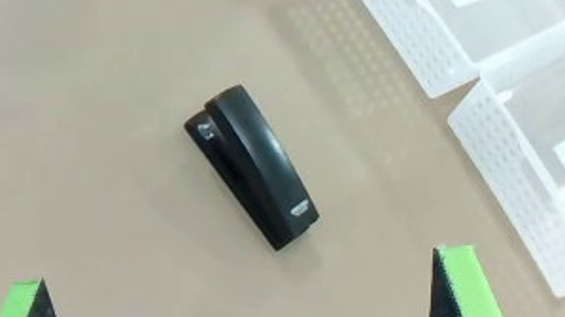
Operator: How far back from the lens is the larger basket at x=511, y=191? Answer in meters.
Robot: 0.539
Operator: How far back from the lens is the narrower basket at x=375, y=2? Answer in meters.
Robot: 0.619
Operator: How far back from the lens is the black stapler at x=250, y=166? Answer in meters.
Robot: 0.468
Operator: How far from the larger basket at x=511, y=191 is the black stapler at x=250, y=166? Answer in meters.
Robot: 0.245
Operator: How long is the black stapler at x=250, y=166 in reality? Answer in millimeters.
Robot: 114
